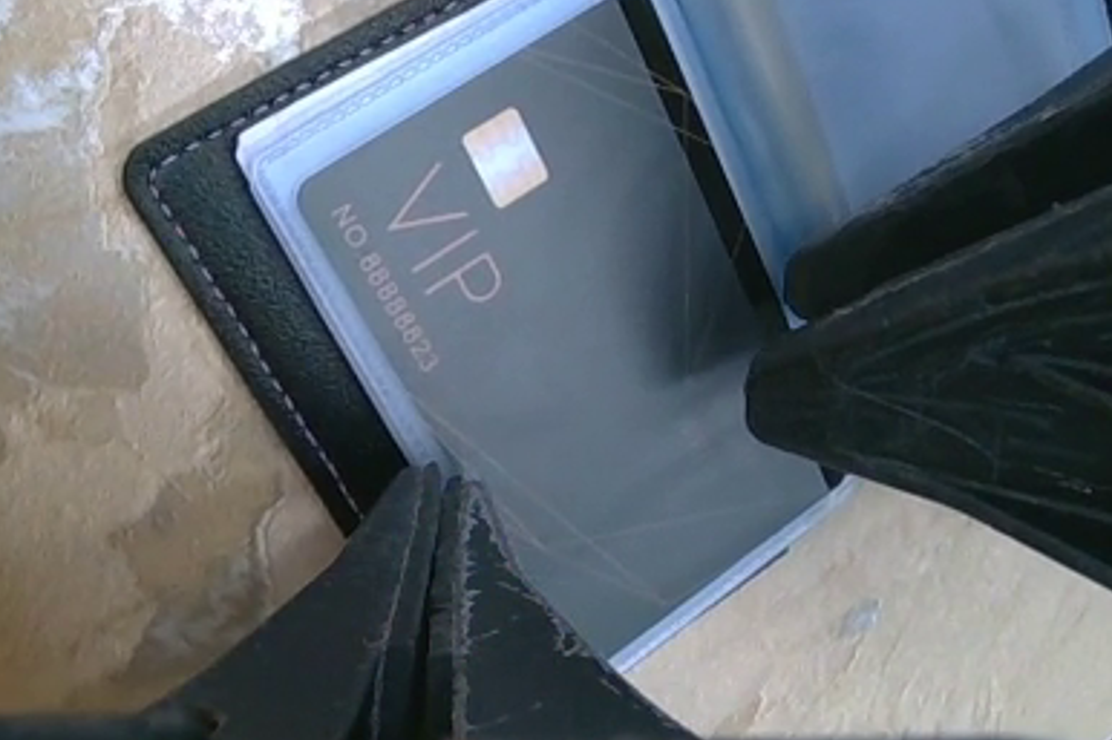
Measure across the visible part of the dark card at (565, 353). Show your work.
Actual span ≈ 5.3 cm
Opposite edges: (435, 430), (750, 245)
Span in pixels = √((750 - 435)² + (430 - 245)²) = 365 px
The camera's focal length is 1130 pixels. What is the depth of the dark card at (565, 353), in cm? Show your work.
Distance from the camera = focal length · actual span / span in pixels = 1130 · 5.3 / 365 = 16.4 cm
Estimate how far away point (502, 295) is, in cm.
15.1
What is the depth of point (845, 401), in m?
0.135
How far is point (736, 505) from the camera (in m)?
0.175
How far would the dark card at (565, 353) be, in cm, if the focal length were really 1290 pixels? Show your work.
Distance from the camera = focal length · actual span / span in pixels = 1290 · 5.3 / 365 = 18.7 cm
